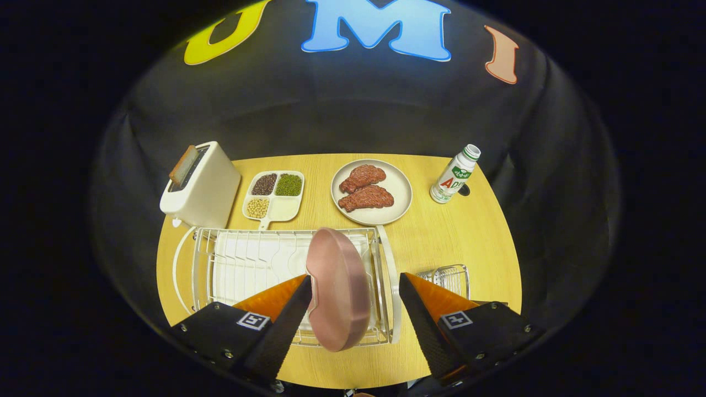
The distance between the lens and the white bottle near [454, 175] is 36 cm.
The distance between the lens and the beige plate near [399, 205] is 43 cm.
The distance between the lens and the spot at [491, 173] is 70 cm.
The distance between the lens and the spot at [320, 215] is 41 cm.
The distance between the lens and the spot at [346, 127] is 46 cm.
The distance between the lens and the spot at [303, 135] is 47 cm.
